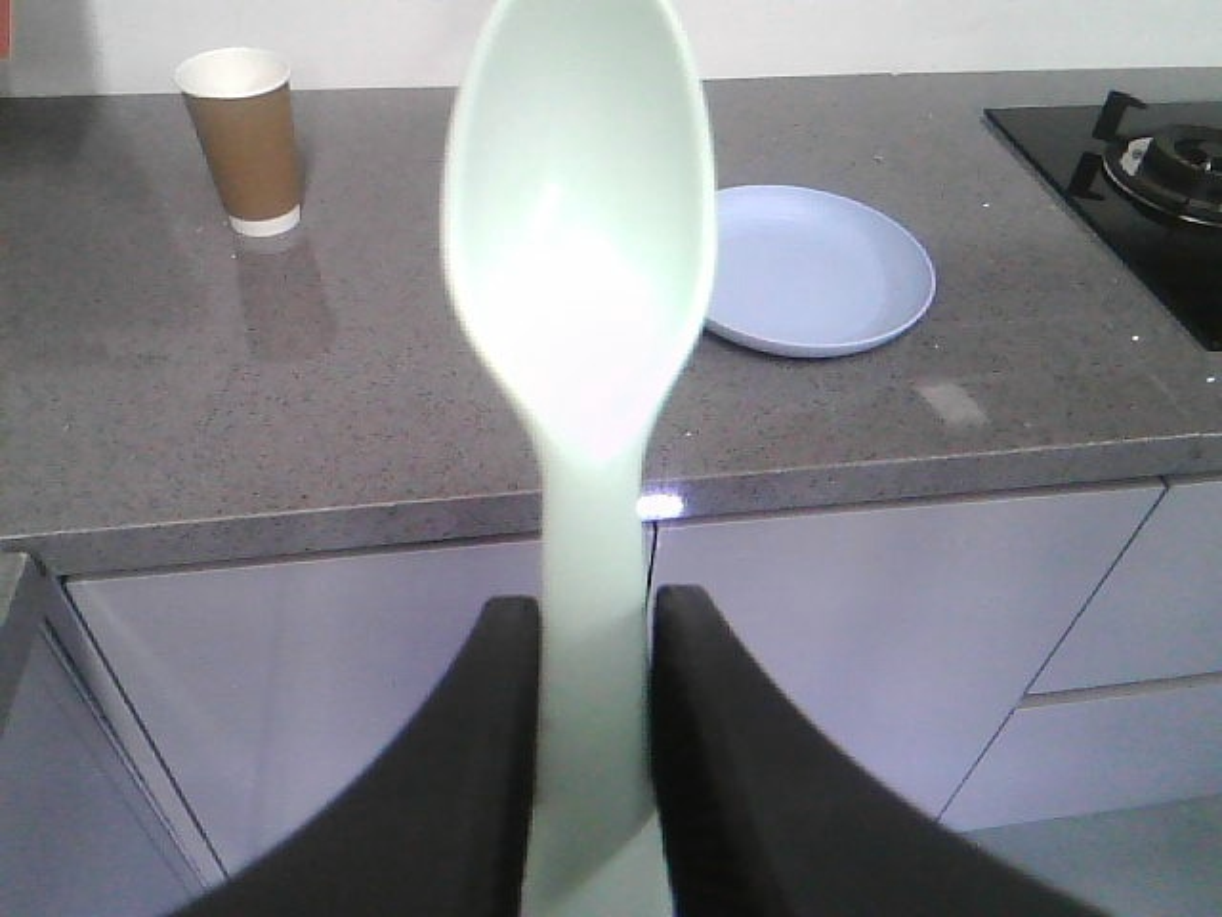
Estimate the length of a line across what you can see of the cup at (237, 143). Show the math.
Real size: about 7.2 cm
Endpoints: (206, 156), (292, 123)
Size in the image = sqrt((292 - 206)^2 + (156 - 123)^2) = 92 px
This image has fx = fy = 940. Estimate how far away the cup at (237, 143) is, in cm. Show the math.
Depth = focal length * real size / size in the image = 940 * 7.2 / 92 = 73.6 cm
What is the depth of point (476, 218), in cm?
14.3
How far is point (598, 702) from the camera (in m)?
0.11
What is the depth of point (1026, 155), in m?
0.96
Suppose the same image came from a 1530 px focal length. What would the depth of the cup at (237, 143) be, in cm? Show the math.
Depth = focal length * real size / size in the image = 1530 * 7.2 / 92 = 119.7 cm
